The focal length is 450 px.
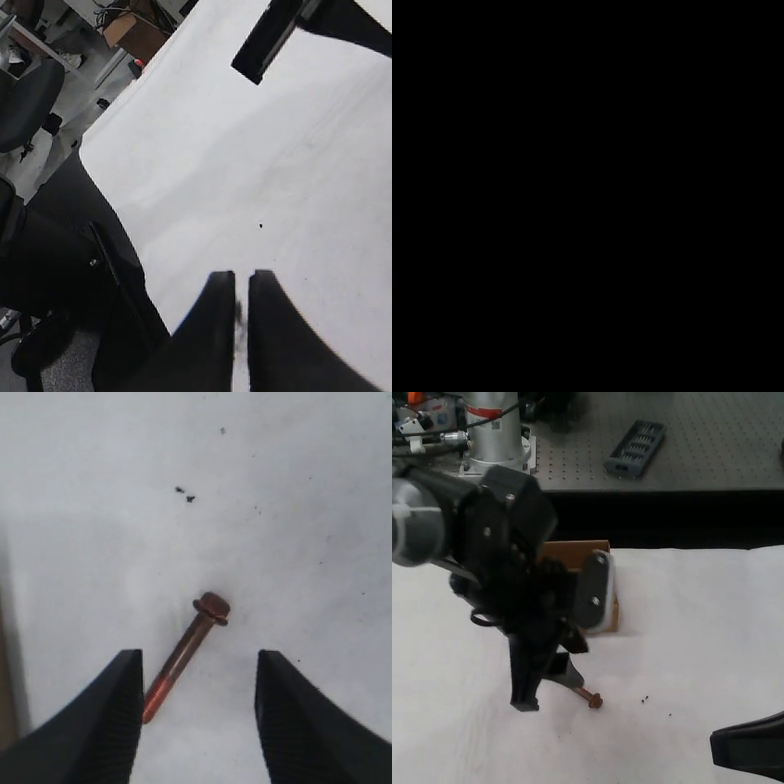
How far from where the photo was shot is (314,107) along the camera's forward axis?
408 mm

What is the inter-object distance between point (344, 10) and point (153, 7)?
243.6 centimetres

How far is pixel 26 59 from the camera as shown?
3.079 m

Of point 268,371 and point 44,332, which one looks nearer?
point 268,371

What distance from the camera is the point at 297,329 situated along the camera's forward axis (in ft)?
0.285

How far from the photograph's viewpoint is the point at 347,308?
0.294 m

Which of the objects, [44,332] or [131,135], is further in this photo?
[131,135]

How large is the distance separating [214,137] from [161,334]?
0.209 metres

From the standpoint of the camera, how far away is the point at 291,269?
33.9cm

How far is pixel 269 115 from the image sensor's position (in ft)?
1.459

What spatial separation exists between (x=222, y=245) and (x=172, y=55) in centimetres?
36.3

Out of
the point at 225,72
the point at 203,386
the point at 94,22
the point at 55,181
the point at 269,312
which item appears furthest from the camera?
the point at 94,22

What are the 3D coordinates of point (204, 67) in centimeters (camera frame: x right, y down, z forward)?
(1.2, -16.5, 58.1)

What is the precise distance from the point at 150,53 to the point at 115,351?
224.4 centimetres

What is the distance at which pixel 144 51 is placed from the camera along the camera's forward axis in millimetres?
2455

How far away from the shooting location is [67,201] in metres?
0.652

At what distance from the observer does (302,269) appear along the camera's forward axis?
33.3 centimetres

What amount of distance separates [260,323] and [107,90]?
2.887 metres

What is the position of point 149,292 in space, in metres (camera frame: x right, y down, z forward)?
(-0.043, 0.090, 0.438)

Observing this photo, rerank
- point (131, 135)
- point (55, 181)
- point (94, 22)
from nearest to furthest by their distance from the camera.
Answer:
point (131, 135), point (55, 181), point (94, 22)

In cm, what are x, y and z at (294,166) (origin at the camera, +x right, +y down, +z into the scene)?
(8.5, -2.6, 38.9)

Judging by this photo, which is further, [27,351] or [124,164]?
[124,164]

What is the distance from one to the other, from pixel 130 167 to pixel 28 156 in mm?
2761
